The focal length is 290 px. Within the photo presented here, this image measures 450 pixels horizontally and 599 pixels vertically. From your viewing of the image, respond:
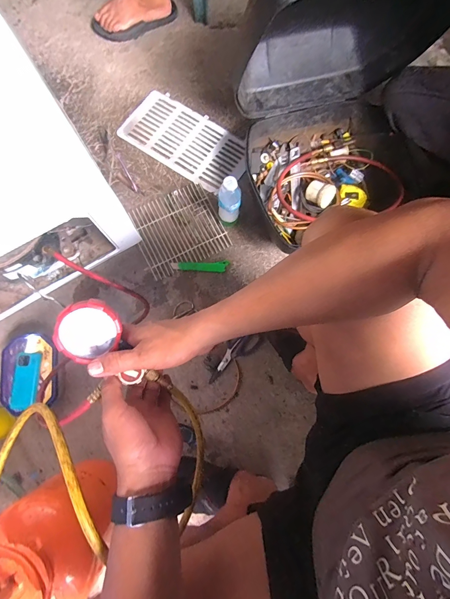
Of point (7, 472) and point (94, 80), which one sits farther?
point (94, 80)

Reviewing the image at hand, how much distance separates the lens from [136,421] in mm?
309

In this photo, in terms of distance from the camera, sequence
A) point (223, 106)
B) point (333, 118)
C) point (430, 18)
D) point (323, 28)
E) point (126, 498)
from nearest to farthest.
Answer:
point (126, 498)
point (430, 18)
point (323, 28)
point (333, 118)
point (223, 106)

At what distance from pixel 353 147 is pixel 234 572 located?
38.99 inches

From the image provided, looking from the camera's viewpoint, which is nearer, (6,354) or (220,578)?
(220,578)

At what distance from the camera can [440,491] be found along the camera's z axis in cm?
25.0

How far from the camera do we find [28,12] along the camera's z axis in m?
1.01

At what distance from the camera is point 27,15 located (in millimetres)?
1009

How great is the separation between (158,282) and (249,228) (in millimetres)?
304

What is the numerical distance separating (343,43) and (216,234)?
0.57 meters

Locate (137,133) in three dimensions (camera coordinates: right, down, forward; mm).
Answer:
(-269, -513, 906)

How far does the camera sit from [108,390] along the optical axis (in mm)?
328

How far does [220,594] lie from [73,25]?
1.51m

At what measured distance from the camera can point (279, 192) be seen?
29.23 inches

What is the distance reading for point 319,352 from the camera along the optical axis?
431 millimetres

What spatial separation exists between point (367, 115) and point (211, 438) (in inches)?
37.04

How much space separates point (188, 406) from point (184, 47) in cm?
117.2

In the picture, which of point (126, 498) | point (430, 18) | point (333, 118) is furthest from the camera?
point (333, 118)

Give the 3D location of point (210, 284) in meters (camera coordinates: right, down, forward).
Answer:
(-0.039, -0.042, 0.812)

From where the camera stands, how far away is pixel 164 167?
889 mm

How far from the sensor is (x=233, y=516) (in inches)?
22.03

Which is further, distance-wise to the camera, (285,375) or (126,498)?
(285,375)

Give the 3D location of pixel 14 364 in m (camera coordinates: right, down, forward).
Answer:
(-0.489, 0.151, 0.685)
